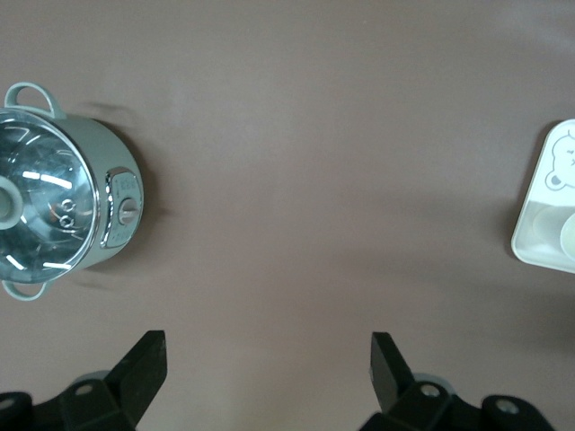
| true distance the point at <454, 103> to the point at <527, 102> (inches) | 4.1 |
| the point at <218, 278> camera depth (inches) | 23.8 |
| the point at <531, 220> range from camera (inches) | 21.0 |
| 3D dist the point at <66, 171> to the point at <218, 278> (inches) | 11.5 |
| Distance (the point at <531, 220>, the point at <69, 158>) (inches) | 28.0 |
